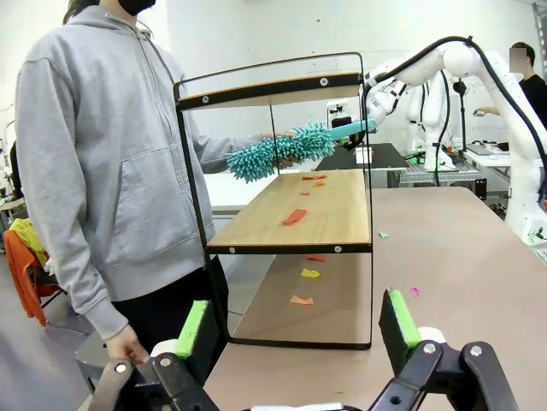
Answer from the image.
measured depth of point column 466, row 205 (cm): 82
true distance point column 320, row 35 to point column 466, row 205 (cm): 301
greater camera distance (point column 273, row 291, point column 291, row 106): point column 291, row 106
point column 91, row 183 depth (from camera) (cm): 44
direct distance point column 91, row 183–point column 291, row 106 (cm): 327
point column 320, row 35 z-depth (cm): 310
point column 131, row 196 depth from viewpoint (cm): 48
